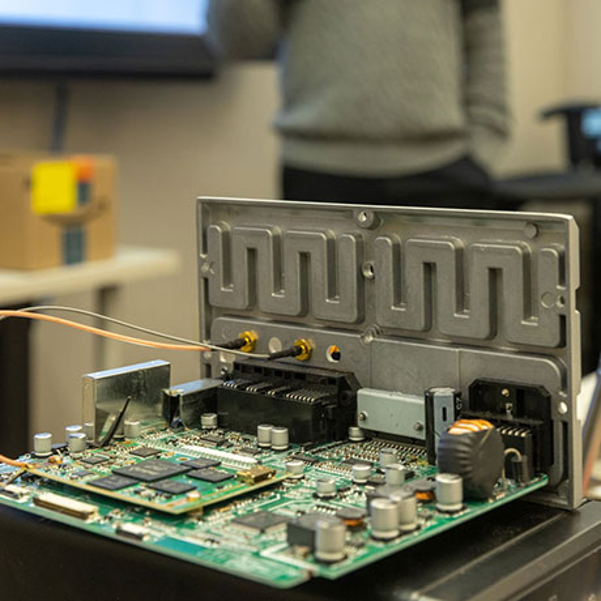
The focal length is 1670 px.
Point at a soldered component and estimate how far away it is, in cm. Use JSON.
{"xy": [472, 456], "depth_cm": 53.6}
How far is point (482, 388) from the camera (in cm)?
57.2
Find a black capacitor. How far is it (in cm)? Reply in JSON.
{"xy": [439, 416], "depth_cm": 57.1}
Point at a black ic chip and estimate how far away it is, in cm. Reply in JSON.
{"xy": [152, 471], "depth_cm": 55.8}
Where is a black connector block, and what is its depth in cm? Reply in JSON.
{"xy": [289, 400], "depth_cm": 60.5}
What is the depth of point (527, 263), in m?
0.559
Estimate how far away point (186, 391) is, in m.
0.622
